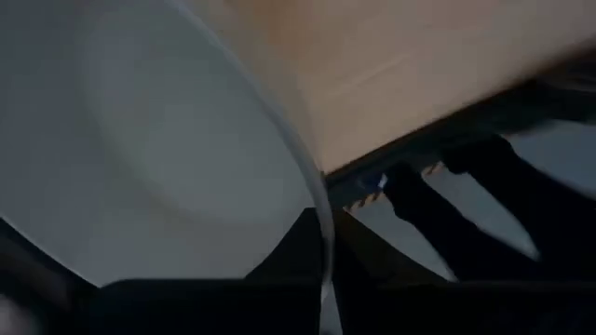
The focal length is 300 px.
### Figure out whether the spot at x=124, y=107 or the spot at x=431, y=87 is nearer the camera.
the spot at x=124, y=107

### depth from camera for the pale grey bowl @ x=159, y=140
15.9cm

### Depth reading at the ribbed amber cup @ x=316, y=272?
The camera can't see the ribbed amber cup from here.

